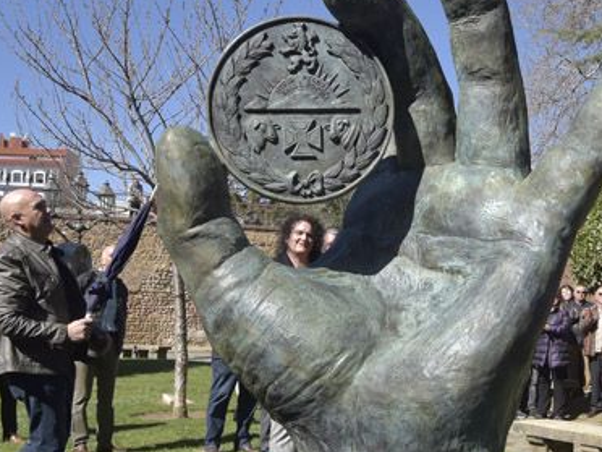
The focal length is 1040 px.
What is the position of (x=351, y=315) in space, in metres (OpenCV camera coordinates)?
(0.19, 0.32, 3.72)

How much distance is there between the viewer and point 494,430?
362 cm

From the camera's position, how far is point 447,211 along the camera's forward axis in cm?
382

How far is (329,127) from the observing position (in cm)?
415

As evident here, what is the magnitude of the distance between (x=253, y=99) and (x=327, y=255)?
68 centimetres

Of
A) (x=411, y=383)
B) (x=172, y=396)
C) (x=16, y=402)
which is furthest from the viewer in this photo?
(x=172, y=396)

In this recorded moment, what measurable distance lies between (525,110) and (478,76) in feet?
0.85

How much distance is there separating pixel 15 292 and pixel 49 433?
754mm

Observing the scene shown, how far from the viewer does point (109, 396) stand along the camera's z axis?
925 cm

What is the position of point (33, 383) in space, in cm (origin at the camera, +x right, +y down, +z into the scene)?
(-138, 83, 553)

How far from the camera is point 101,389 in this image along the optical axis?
9.21m

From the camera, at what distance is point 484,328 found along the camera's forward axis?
11.6 ft

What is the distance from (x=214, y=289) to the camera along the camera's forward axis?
3.85 meters

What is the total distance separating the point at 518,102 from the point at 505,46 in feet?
0.69

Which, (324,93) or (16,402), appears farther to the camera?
(16,402)

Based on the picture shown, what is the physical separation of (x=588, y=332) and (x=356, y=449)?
9711 mm

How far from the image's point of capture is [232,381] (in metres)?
8.82

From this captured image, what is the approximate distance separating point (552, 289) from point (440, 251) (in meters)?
0.43

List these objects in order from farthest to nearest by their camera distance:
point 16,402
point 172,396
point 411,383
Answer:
point 172,396 → point 16,402 → point 411,383

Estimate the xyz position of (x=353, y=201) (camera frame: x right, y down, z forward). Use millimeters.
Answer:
(226, -95, 4333)

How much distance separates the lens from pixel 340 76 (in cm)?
412

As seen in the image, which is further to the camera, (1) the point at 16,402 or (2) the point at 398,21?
(1) the point at 16,402
